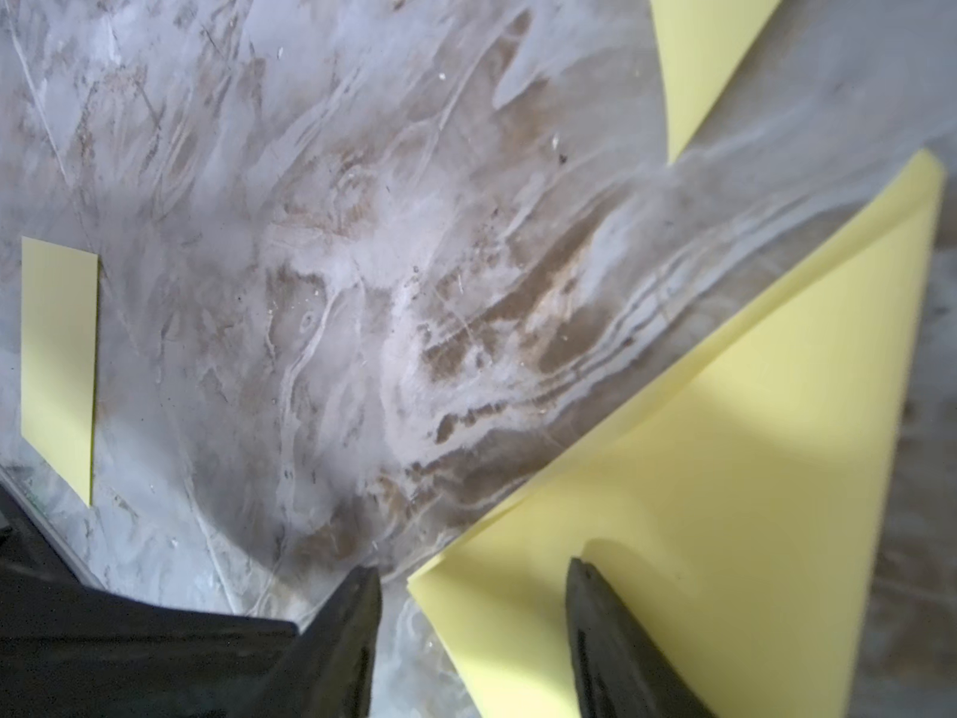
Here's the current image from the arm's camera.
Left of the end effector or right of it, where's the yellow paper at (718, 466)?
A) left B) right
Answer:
B)
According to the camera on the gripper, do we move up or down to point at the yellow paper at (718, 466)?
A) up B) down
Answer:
A)
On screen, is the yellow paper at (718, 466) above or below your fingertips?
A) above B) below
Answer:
A)
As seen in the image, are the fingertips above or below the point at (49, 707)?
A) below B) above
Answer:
B)
